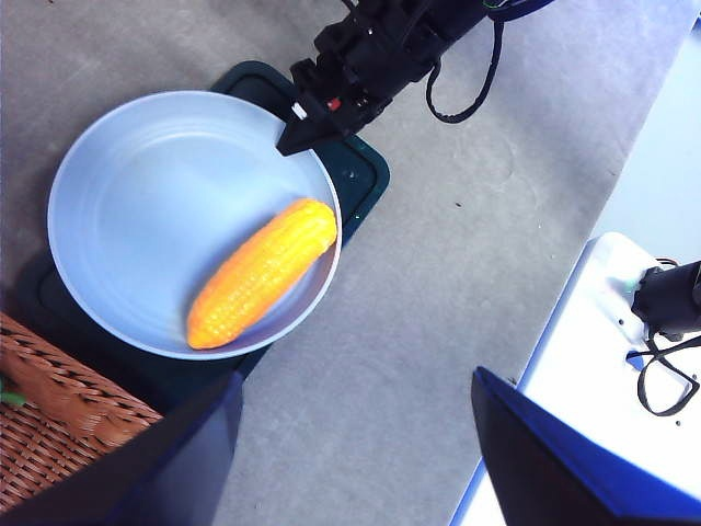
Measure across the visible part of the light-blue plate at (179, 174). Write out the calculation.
Real size ≈ 20.3 cm
Edge pixels: (194, 91), (194, 358)
Apparent size = 358 - 91 = 267 px
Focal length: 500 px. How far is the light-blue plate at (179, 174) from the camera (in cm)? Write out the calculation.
Depth = focal length · real size / apparent size = 500 · 20.3 / 267 = 38.0 cm
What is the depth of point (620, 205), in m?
0.521
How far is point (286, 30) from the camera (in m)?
0.457
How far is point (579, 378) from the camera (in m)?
0.454
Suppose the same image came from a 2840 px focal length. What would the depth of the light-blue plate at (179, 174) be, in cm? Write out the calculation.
Depth = focal length · real size / apparent size = 2840 · 20.3 / 267 = 215.9 cm
